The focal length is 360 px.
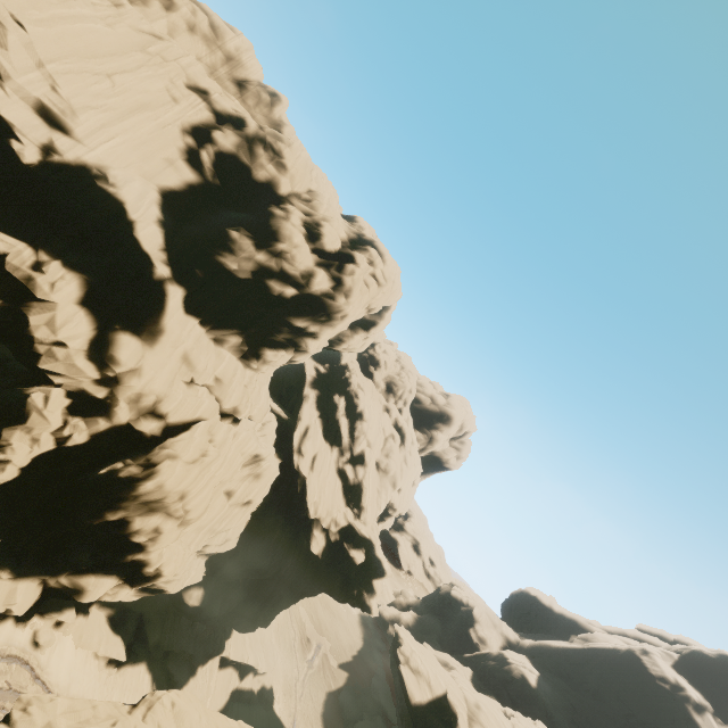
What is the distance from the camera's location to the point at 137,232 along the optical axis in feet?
73.4

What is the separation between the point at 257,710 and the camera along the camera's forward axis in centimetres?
4219

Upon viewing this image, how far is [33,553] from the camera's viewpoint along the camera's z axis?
22.5 metres

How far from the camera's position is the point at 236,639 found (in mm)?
42062

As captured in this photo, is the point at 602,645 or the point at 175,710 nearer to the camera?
the point at 175,710

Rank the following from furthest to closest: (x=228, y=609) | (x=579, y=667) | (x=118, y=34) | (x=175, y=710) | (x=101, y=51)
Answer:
(x=579, y=667), (x=228, y=609), (x=118, y=34), (x=101, y=51), (x=175, y=710)

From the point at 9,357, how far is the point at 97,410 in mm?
7361

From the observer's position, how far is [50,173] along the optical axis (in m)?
21.2

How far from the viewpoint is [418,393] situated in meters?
74.2

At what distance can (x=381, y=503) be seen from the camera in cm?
4650

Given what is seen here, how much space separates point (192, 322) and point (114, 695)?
2925cm

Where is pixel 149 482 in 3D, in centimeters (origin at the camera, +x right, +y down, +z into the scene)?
(-1243, 689, 2109)

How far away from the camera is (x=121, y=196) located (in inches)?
866

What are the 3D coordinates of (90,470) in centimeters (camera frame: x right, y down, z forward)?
(-1551, 603, 2064)

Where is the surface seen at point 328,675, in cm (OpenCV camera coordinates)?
(-551, 4781, 5594)

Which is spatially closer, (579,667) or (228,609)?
(228,609)

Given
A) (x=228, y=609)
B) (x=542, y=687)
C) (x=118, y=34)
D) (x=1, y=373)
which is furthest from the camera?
(x=542, y=687)

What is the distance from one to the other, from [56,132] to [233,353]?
53.7 ft

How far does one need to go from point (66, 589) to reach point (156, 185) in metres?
27.1

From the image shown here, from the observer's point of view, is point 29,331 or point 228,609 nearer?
point 29,331

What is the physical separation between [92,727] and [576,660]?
7756 centimetres

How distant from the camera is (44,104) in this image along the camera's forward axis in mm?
20641

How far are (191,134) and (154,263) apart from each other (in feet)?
40.4
